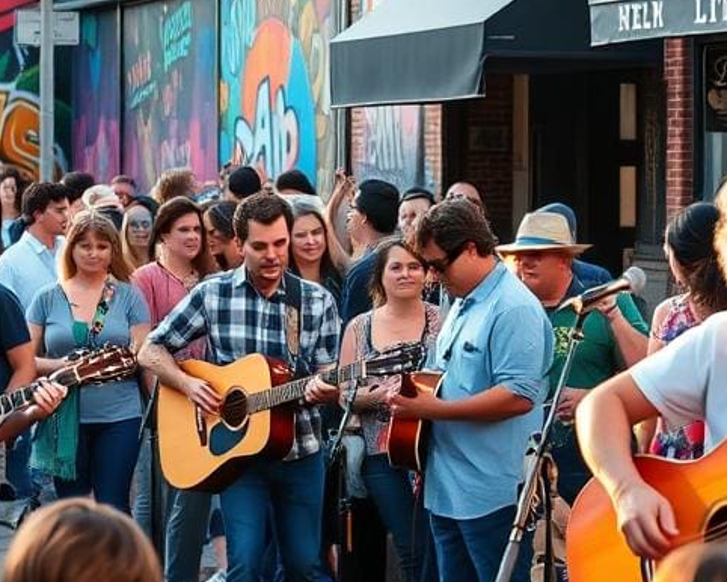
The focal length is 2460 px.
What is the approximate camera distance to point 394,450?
936 centimetres

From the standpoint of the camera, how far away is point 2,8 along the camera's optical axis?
132ft

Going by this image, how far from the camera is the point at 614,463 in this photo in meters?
5.81

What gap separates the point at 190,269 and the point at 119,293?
3.10 ft

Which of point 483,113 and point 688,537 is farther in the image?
point 483,113

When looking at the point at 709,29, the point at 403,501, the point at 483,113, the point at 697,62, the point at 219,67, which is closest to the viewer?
the point at 403,501

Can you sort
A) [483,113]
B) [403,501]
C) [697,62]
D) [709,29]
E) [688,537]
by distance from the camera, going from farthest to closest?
[483,113]
[697,62]
[709,29]
[403,501]
[688,537]

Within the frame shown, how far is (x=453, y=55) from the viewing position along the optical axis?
20.3 metres

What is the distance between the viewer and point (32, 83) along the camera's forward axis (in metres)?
40.4

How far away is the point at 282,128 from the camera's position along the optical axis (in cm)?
2816

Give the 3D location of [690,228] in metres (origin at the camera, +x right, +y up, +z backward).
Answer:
(1.08, 0.21, -8.14)

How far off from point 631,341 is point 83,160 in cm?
2877

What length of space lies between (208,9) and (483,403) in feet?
73.7

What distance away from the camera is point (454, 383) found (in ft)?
30.1

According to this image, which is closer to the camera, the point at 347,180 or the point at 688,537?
the point at 688,537

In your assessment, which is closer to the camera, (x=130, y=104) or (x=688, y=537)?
(x=688, y=537)

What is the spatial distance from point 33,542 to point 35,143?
37.5 meters

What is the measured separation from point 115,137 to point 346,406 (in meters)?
25.8

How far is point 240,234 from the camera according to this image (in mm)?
10406

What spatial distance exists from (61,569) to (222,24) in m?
26.9

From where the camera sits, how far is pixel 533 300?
9055 millimetres

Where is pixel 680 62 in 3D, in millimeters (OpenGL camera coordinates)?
(2490, 1792, -19298)

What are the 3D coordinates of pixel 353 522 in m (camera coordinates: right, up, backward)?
(-0.05, -1.07, -11.40)
